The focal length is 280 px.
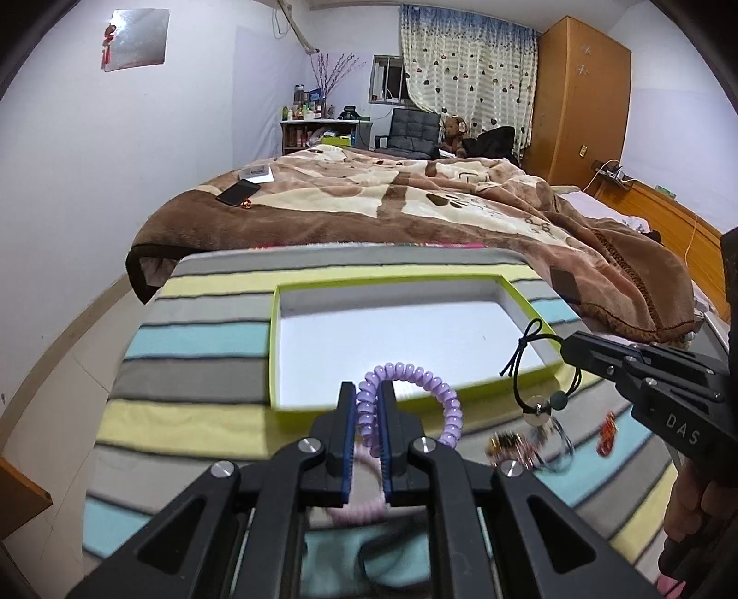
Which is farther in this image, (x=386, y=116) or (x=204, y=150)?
(x=386, y=116)

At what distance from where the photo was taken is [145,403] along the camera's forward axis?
0.19 m

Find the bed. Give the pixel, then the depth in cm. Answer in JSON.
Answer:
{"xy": [194, 332], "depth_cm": 26.2}

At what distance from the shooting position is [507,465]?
0.06 meters

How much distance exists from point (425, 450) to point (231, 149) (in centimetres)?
216.9

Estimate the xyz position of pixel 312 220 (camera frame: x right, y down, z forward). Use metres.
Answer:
(-0.124, -0.226, 0.634)

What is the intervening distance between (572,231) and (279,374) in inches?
44.40

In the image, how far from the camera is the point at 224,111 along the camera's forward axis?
1.35 meters

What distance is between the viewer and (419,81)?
1.85m

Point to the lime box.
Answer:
(277, 364)

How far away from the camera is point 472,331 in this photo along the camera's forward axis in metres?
0.29

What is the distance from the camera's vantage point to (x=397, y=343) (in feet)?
0.90

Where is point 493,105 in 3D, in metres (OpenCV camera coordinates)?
(1.156, -1.897, 1.833)

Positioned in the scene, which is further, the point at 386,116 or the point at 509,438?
the point at 386,116

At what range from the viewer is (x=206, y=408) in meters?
0.20

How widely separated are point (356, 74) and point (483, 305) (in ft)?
9.24

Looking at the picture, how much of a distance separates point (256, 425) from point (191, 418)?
0.191ft

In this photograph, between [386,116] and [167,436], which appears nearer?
[167,436]

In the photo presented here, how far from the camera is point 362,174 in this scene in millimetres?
987

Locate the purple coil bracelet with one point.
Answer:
[434,387]
